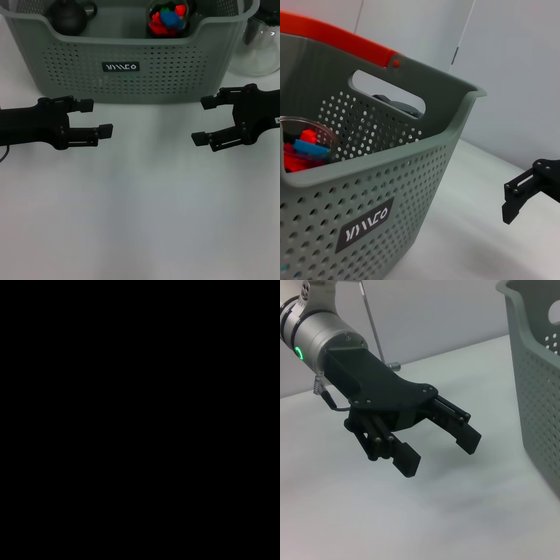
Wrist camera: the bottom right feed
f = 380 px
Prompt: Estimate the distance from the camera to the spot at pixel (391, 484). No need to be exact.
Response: 18 in

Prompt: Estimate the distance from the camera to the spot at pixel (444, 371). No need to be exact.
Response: 28 in

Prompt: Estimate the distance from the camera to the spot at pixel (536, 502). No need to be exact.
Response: 15 in

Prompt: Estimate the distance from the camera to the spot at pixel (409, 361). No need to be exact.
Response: 32 in

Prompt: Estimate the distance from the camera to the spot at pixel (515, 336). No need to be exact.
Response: 14 in

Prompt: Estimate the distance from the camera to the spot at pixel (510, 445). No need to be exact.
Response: 19 in

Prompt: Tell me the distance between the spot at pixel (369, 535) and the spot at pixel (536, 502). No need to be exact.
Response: 7 in

